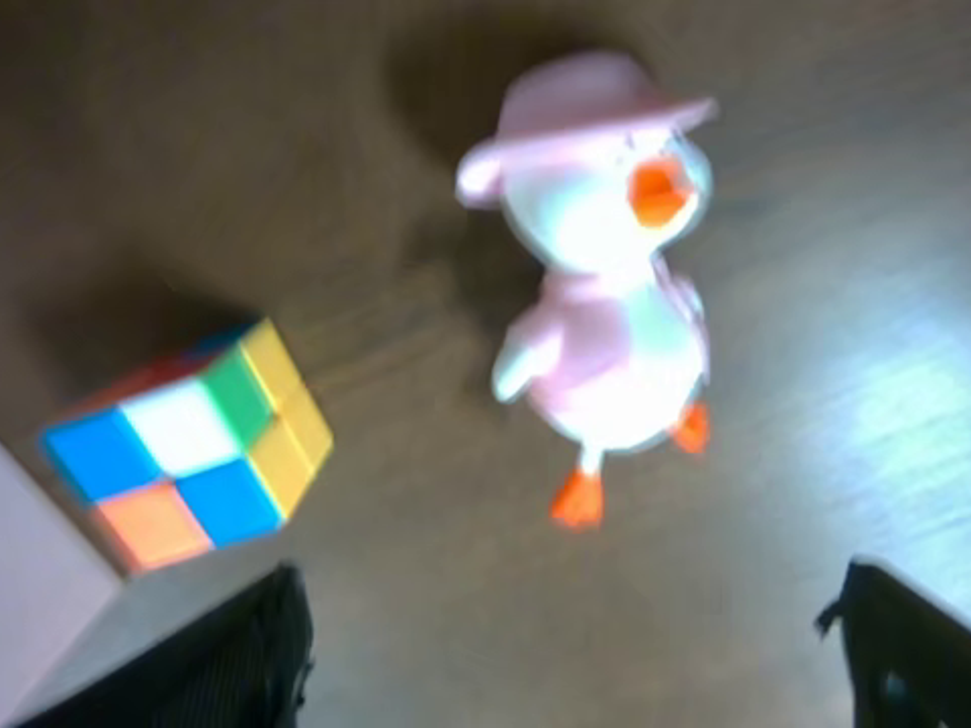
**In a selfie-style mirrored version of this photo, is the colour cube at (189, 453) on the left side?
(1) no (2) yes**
1

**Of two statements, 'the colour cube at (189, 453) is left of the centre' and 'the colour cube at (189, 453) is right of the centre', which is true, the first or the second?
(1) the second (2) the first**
2

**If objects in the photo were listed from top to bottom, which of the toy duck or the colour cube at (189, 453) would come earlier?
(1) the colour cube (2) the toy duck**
2

